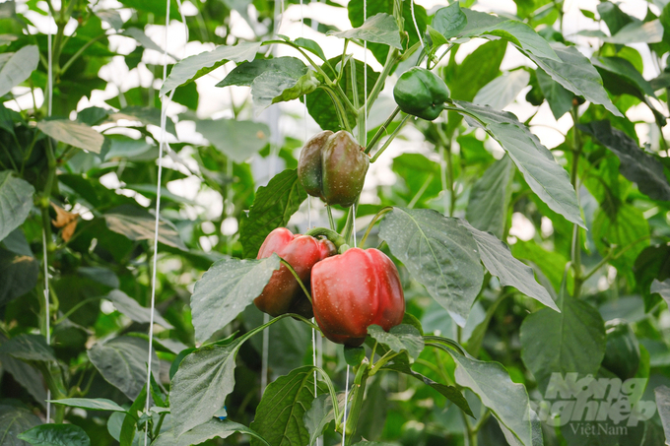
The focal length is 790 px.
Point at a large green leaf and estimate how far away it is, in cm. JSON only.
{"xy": [527, 158], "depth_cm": 70.1}
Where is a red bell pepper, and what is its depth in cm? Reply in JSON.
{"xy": [356, 294], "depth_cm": 68.7}
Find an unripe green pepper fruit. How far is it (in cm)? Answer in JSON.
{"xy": [333, 167], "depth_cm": 71.8}
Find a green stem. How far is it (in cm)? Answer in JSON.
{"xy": [372, 223], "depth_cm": 74.1}
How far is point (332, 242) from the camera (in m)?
0.766
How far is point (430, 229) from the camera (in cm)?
70.6
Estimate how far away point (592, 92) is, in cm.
77.1
